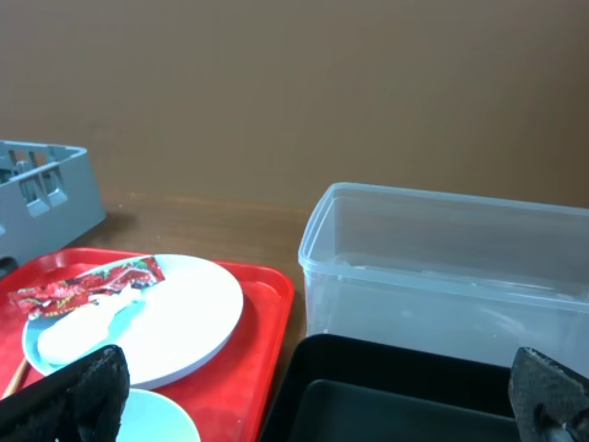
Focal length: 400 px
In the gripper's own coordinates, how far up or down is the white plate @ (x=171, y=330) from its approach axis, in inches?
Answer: You'd move 6.8 inches down.
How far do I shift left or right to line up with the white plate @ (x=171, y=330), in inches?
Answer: I'd say 5.4 inches to the left.
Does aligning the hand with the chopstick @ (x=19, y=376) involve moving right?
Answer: no
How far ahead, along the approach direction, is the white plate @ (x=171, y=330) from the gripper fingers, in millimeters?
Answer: 217 millimeters forward.
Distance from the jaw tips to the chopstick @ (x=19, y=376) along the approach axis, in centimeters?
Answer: About 15.9 centimeters along the axis.
